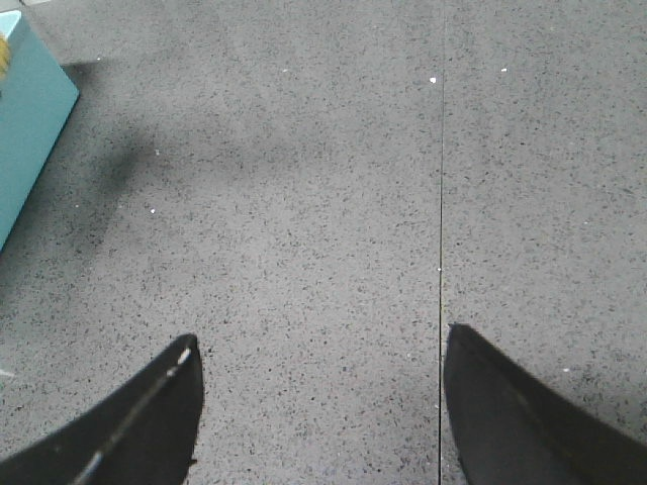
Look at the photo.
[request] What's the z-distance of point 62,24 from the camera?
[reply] Roughly 66.8 centimeters from the viewpoint.
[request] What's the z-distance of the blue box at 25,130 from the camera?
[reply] Roughly 49.7 centimeters from the viewpoint.
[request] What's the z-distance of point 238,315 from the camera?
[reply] Roughly 37.8 centimeters from the viewpoint.
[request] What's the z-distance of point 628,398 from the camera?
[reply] Roughly 28.3 centimeters from the viewpoint.
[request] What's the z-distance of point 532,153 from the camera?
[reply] Roughly 37.8 centimeters from the viewpoint.
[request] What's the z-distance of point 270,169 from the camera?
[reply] Roughly 44.2 centimeters from the viewpoint.
